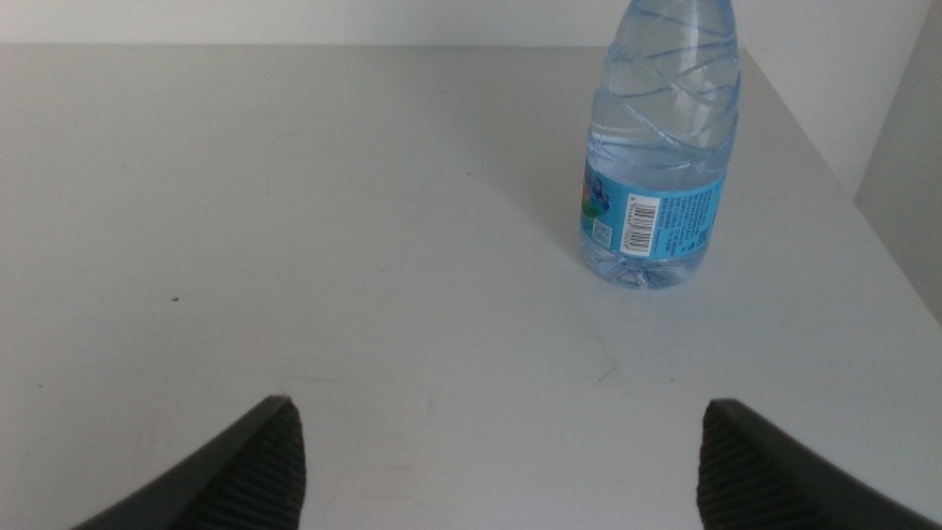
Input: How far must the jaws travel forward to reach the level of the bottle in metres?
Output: 0.19 meters
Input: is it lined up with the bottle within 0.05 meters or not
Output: nope
